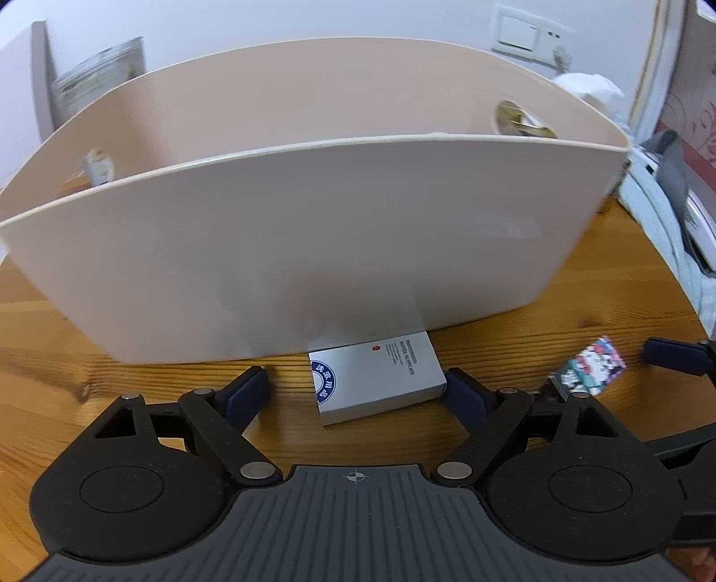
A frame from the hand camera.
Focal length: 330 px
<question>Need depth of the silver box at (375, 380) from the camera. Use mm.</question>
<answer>145 mm</answer>
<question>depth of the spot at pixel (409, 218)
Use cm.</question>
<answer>10 cm</answer>
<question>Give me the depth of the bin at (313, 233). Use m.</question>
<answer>0.10 m</answer>
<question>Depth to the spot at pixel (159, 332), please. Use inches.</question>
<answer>5 in</answer>
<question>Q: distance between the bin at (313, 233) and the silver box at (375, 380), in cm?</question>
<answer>8 cm</answer>
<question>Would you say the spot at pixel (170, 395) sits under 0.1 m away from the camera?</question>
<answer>no</answer>
